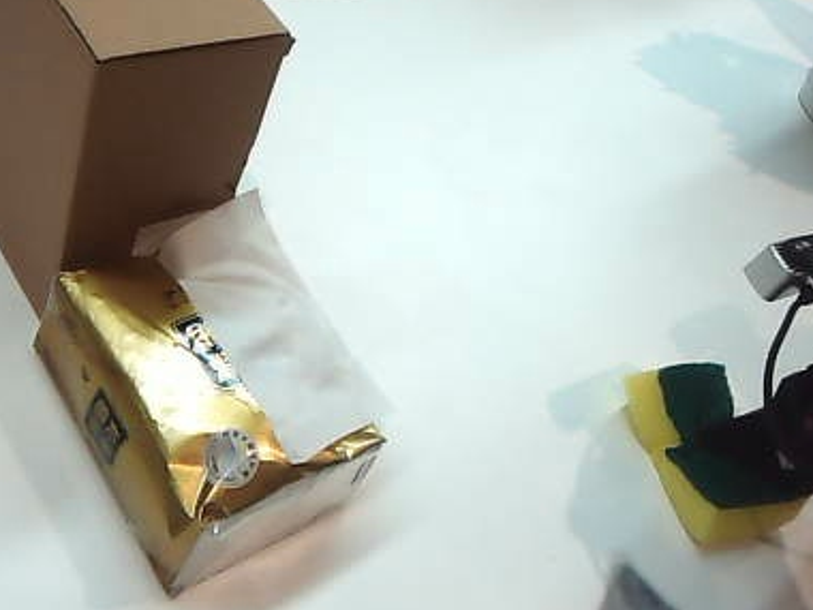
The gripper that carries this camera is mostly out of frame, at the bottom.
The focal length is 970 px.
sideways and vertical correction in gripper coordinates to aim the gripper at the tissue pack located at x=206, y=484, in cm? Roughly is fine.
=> The gripper should go 4 cm left and 20 cm down.
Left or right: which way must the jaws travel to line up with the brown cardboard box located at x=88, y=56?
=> Left!
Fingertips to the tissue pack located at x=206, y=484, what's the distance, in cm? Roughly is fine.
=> The gap is 30 cm.
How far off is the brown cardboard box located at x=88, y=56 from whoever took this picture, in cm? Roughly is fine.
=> Looks like 36 cm.
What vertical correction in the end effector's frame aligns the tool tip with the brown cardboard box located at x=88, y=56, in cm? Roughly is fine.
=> You'd move 5 cm down.
